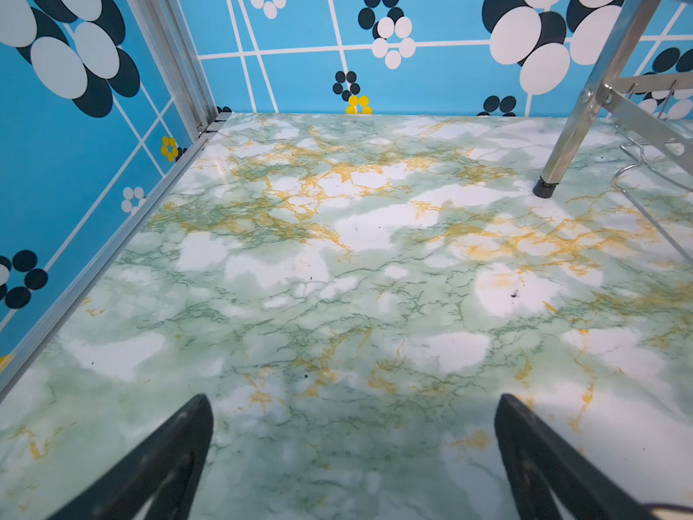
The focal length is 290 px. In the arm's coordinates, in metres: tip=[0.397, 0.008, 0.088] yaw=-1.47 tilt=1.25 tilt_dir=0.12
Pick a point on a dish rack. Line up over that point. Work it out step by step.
Dish rack: at (609, 91)
Where the gripper would land: (353, 461)
Gap right in the image ≈ 0.181 m
Gap up in the image ≈ 0.182 m
Image right, in the arm's axes = (cos(yaw), sin(yaw)) = (cos(-1.47), sin(-1.47)) = (0.101, -0.995)
Image up, in the arm's axes = (-sin(yaw), cos(yaw)) = (0.995, 0.101)
Move = gap right × image right + gap up × image up = 0.181 × (0.101, -0.995) + 0.182 × (0.995, 0.101) = (0.199, -0.162) m
Goal = tip + move = (0.397, 0.008) + (0.199, -0.162) = (0.596, -0.154) m
Distance to move = √(0.199² + (-0.162)²) = 0.257 m
Lined up before the move (within 0.02 m)? 0.257 ≥ 0.02, so no
